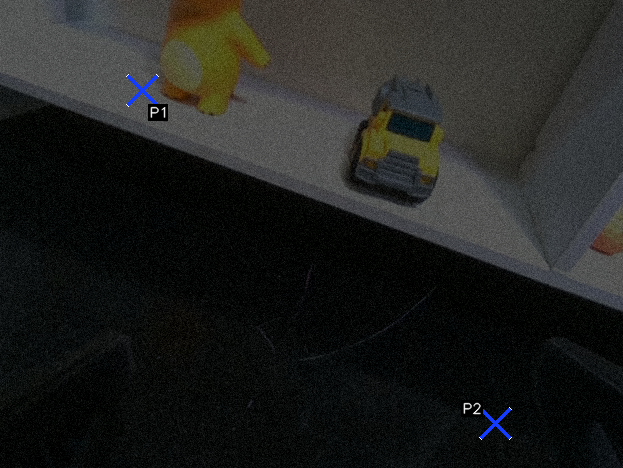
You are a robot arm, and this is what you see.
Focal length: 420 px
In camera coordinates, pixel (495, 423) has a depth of 291 millimetres.
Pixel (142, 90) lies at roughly 371 millimetres from the camera.
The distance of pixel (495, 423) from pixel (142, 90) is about 388 millimetres.
